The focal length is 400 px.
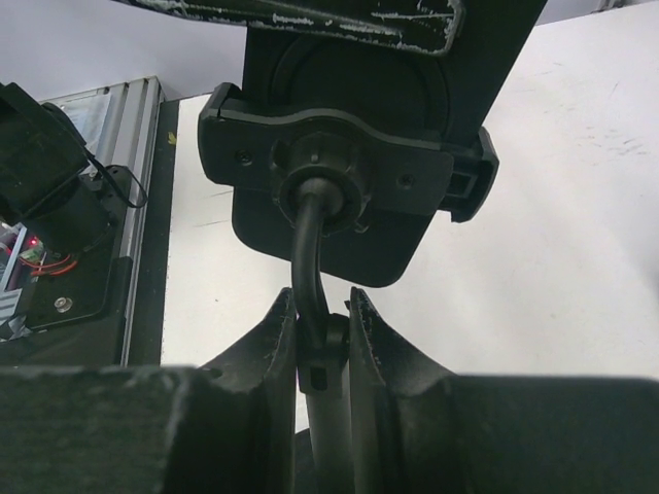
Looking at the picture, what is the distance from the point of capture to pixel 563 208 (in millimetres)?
365

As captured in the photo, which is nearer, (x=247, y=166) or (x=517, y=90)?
(x=247, y=166)

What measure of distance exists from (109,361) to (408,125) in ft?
1.007

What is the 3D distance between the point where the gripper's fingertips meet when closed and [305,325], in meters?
0.036

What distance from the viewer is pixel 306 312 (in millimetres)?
111

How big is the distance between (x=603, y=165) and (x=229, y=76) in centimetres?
51.1

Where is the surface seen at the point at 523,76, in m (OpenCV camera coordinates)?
(0.241, -0.220, 0.497)

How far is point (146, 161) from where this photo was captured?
1.570ft

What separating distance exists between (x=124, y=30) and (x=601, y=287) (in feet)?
2.075

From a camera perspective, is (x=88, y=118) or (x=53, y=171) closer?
(x=53, y=171)

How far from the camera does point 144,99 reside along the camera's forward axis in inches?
22.24

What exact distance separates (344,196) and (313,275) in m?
0.023

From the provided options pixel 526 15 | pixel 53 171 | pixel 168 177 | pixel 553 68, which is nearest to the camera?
pixel 526 15

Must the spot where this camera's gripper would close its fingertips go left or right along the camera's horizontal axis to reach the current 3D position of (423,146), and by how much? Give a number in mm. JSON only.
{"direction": "right", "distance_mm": 27}

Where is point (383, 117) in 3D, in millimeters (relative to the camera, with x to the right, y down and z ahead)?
(16, -40, 120)

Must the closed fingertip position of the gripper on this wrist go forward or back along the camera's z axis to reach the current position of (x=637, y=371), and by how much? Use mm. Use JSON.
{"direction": "forward", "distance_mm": 123}

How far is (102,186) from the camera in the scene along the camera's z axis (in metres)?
0.431

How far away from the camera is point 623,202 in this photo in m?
0.362

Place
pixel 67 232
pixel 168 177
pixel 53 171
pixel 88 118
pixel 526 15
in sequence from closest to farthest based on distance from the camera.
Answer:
pixel 526 15 → pixel 53 171 → pixel 67 232 → pixel 168 177 → pixel 88 118

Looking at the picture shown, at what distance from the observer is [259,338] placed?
3.89 inches

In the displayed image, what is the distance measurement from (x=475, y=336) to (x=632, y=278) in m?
0.138

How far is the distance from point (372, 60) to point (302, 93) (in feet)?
0.074

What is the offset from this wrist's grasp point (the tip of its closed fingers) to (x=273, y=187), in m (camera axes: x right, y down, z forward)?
(-0.015, -0.037, -0.031)

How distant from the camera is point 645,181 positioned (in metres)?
0.374

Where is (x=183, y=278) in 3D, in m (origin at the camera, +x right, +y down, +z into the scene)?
(-0.134, 0.024, 0.366)

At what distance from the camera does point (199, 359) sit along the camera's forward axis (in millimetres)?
315

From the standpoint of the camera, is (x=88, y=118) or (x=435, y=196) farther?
(x=88, y=118)
